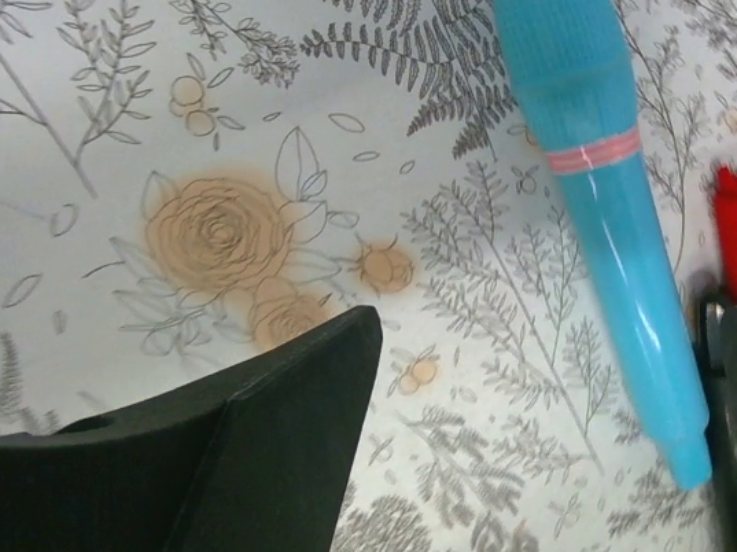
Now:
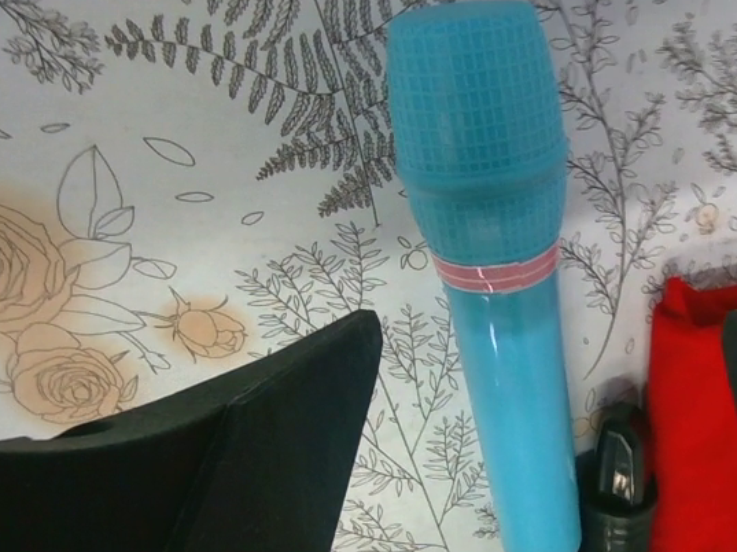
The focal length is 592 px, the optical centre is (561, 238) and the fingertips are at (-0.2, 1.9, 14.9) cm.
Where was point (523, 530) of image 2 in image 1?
[657, 401]
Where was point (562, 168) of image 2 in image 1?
[627, 63]
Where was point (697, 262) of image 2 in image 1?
[735, 158]
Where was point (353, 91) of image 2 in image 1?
[463, 57]
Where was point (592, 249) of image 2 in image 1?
[653, 157]
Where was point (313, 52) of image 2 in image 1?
[433, 33]
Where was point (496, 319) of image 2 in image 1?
[602, 191]
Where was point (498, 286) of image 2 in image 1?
[598, 161]
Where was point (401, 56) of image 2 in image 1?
[505, 0]
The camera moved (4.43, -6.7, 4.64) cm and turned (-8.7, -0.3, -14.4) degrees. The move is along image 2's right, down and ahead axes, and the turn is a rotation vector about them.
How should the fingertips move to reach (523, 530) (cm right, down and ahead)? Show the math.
In image 1: (657, 401)
Lens distortion: small
Corrected for the turn = (657, 401) rotated by (8.7, 0.3, 14.4) degrees = (626, 327)
Parallax in y = 327 − 530 = -203 px
Pixels from centre = 327 − 238 = 89 px
Depth = (focal length × move down − pixels from centre × move ahead) ÷ parallax = (592 × (-6.7) − 89 × 4.64) ÷ (-203) = (-3966.4 − 412.96) ÷ (-203) = -4379.36 ÷ (-203) = 21.6 cm
Right of the camera = (x − centre x) × depth ÷ focal length = (523 − 561) × 21.6 ÷ 592 = -1.4 cm
Down from the camera = (y − centre y) × depth ÷ focal length = (530 − 238) × 21.6 ÷ 592 = 10.7 cm
From the fingertips = (right, down, depth) − fingertips = (-1.4, 10.7, 21.6) − (-0.2, 1.9, 14.9) = (-1.2, 8.8, 6.7) cm
Between the fingers? no
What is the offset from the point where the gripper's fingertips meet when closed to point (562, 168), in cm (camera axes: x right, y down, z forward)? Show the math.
In image 1: (627, 63)
Lens distortion: small
Corrected for the turn = (627, 63) rotated by (8.7, 0.3, 14.4) degrees = (689, -15)
Parallax in y = -15 − 168 = -183 px
Pixels from centre = -15 − 238 = -253 px
Depth = (focal length × move down − pixels from centre × move ahead) ÷ parallax = (592 × (-6.7) − (-253) × 4.64) ÷ (-183) = (-3966.4 − (-1173.92)) ÷ (-183) = -2792.48 ÷ (-183) = 15.3 cm
Right of the camera = (x − centre x) × depth ÷ focal length = (562 − 561) × 15.3 ÷ 592 = 0.0 cm
Down from the camera = (y − centre y) × depth ÷ focal length = (168 − 238) × 15.3 ÷ 592 = -1.8 cm
From the fingertips = (right, down, depth) − fingertips = (0.0, -1.8, 15.3) − (-0.2, 1.9, 14.9) = (0.2, -3.7, 0.4) cm
Between the fingers? no
